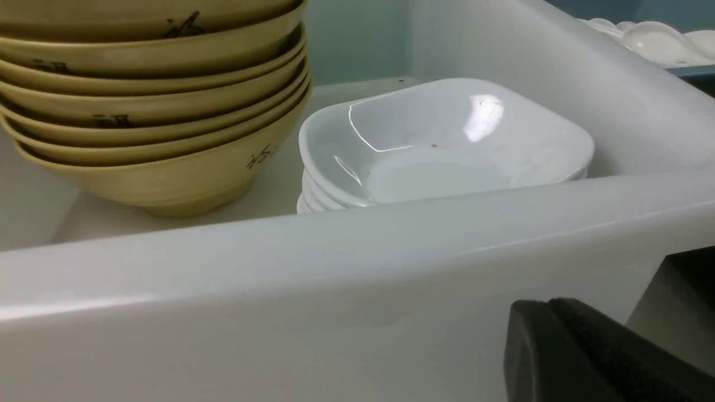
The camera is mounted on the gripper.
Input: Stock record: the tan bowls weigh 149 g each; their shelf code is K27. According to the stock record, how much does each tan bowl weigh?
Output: 149 g
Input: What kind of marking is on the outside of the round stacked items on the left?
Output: Dark, brush-style written characters
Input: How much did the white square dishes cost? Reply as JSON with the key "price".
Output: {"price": "can't tell from the photo"}
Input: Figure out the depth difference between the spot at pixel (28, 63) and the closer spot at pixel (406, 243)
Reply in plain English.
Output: Depth difference is 14.4 centimeters.
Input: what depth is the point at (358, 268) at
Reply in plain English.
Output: 12.6 centimeters from the camera.
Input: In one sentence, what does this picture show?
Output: A close view of a glossy white bin holding a stack of tan bowls and a stack of white square dishes with rounded corners, with white spoons in another container at the top right.
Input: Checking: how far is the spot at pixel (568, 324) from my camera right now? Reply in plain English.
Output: It's 10.3 centimeters away.
